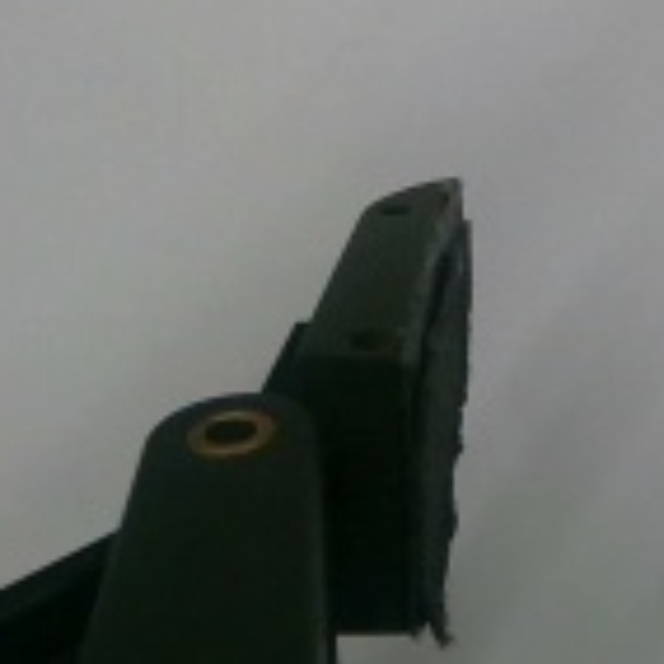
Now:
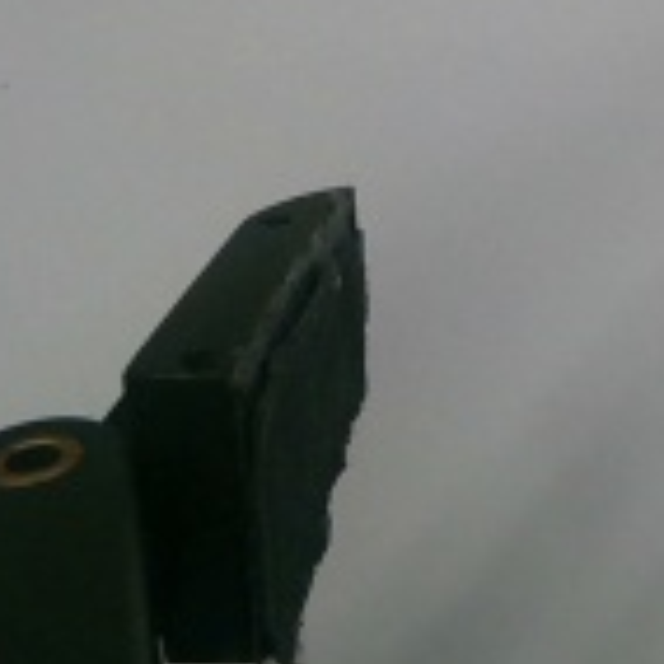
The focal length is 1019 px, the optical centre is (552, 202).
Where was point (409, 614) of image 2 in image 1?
hidden
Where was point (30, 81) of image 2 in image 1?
out of view
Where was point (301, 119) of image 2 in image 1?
[192, 103]
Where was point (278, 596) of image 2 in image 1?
on the gripper
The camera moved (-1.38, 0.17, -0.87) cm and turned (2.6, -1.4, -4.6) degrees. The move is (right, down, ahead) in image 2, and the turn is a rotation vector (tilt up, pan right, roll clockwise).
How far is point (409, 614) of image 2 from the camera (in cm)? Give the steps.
In image 1: hidden, so can't triangulate
Depth by eye ≈ 17.4 cm
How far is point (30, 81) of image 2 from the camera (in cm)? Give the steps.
In image 1: out of view, so can't triangulate
Depth by eye ≈ 23.1 cm
